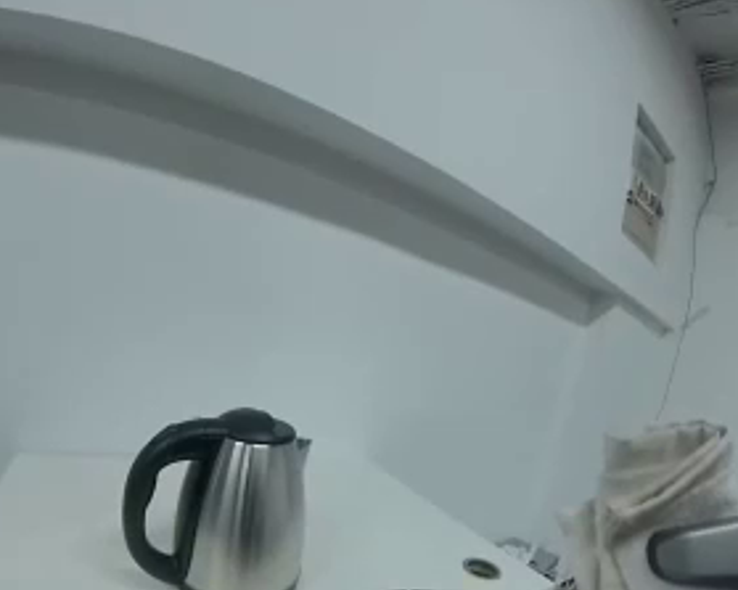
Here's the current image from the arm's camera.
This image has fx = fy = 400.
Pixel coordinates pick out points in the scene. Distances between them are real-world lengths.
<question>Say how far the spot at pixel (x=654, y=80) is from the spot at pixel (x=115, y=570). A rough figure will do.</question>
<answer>Around 207 centimeters.</answer>
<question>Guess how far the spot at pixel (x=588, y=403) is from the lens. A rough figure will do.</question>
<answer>Around 140 centimeters.</answer>
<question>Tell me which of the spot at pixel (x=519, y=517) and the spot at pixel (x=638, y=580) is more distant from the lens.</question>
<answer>The spot at pixel (x=519, y=517).</answer>
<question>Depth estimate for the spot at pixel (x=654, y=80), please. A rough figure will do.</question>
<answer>Around 133 centimeters.</answer>
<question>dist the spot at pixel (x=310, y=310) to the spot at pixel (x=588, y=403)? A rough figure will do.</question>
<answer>Around 119 centimeters.</answer>
